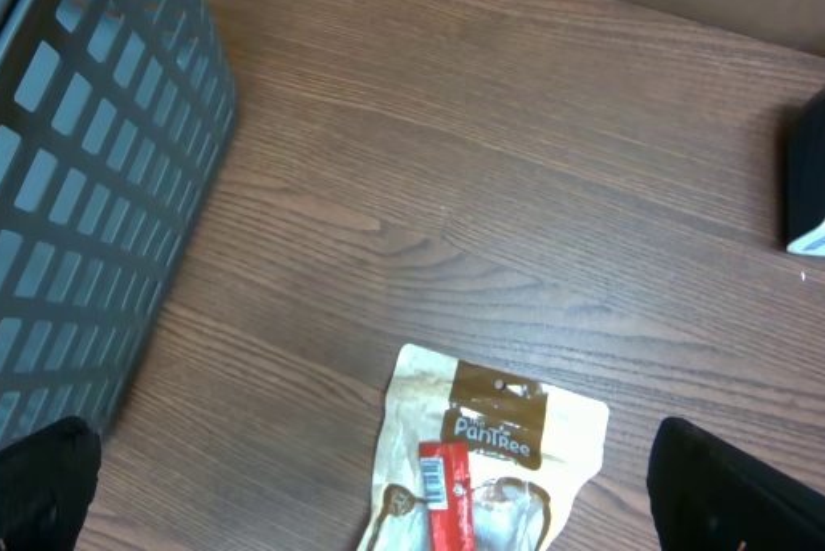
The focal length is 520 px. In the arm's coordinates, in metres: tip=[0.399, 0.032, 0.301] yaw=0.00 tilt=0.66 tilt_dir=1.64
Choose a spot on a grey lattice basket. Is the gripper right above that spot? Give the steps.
Grey lattice basket: pixel (18, 244)
Spot straight below the gripper: (384, 391)
Offset right in the image ≈ -0.149 m
Offset up in the image ≈ 0.064 m
Image right, in the arm's axes = (cos(yaw), sin(yaw)) = (cos(0.00), sin(0.00)) = (1.000, 0.000)
Image up, in the arm's axes = (-sin(yaw), cos(yaw)) = (0.000, 1.000)
Move = offset right × image right + offset up × image up = -0.149 × (1.000, 0.000) + 0.064 × (0.000, 1.000) = (-0.149, 0.064) m
New position = tip + move = (0.399, 0.032) + (-0.149, 0.064) = (0.250, 0.096) m
Length of the move = √((-0.149)² + 0.064²) = 0.162 m
Lined up (within 0.02 m)? 0.162 ≥ 0.02, so no
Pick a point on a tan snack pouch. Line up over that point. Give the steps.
Tan snack pouch: pixel (493, 437)
Spot straight below the gripper: (384, 391)
Offset right in the image ≈ 0.076 m
Offset up in the image ≈ -0.030 m
Image right, in the arm's axes = (cos(yaw), sin(yaw)) = (cos(0.00), sin(0.00)) = (1.000, 0.000)
Image up, in the arm's axes = (-sin(yaw), cos(yaw)) = (0.000, 1.000)
Move = offset right × image right + offset up × image up = 0.076 × (1.000, 0.000) + (-0.030) × (0.000, 1.000) = (0.076, -0.030) m
New position = tip + move = (0.399, 0.032) + (0.076, -0.030) = (0.475, 0.002) m
Length of the move = √(0.076² + (-0.030)²) = 0.082 m
Lined up before the move (within 0.02 m)? 0.082 ≥ 0.02, so no
